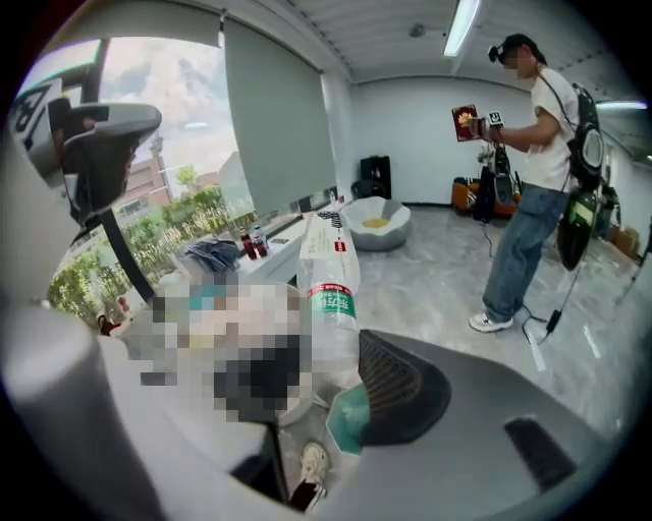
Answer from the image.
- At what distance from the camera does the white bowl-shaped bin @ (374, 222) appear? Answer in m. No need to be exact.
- Roughly 1.70 m
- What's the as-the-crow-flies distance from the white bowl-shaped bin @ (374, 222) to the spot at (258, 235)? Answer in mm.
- Roughly 1251 mm
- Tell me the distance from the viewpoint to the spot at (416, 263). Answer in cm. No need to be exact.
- Roughly 129 cm
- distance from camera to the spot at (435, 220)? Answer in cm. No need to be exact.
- Roughly 210 cm
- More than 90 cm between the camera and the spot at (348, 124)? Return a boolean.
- True
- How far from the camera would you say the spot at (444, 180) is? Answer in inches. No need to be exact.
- Roughly 93 in
